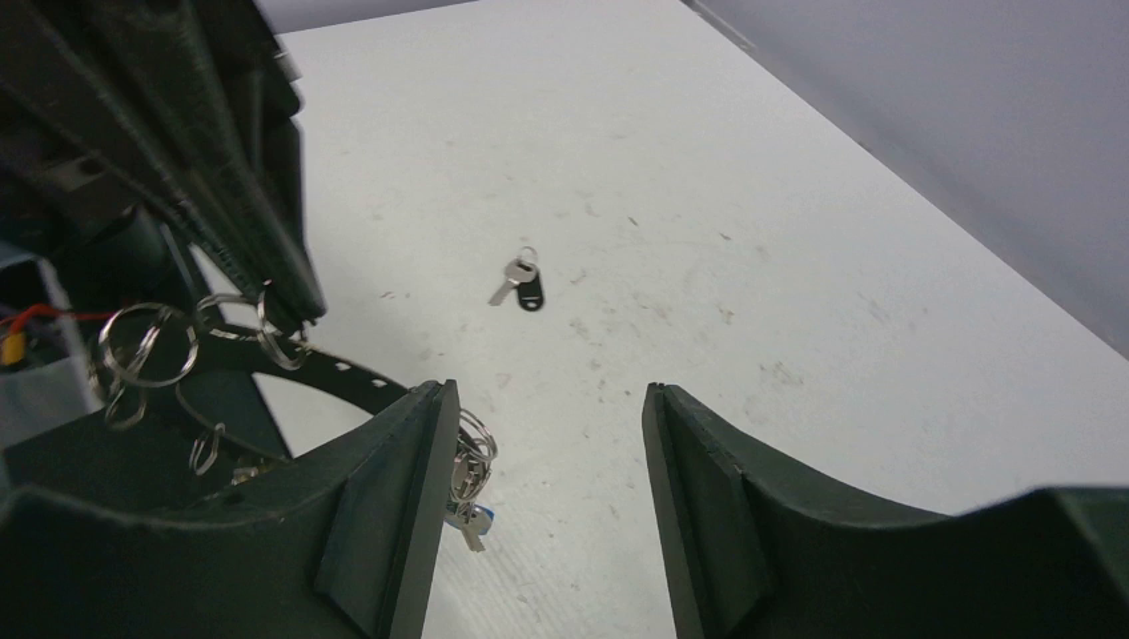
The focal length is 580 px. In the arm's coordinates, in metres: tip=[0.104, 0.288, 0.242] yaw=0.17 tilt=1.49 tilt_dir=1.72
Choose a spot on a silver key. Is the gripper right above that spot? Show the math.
Silver key: at (519, 269)
Where the gripper would land: (485, 582)
Gap right in the picture: about 0.011 m
Gap up in the picture: about 0.243 m
Picture right, in the arm's axes = (cos(yaw), sin(yaw)) = (cos(0.17), sin(0.17)) = (0.986, 0.169)
Picture up, in the arm's axes = (-sin(yaw), cos(yaw)) = (-0.169, 0.986)
Move = gap right * picture right + gap up * picture up = 0.011 * (0.986, 0.169) + 0.243 * (-0.169, 0.986) = (-0.030, 0.241) m
Target = tip + move = (0.104, 0.288) + (-0.030, 0.241) = (0.074, 0.529) m
Distance to move = sqrt((-0.030)^2 + 0.241^2) = 0.243 m
Lined up (within 0.02 m)? 0.243 >= 0.02, so no
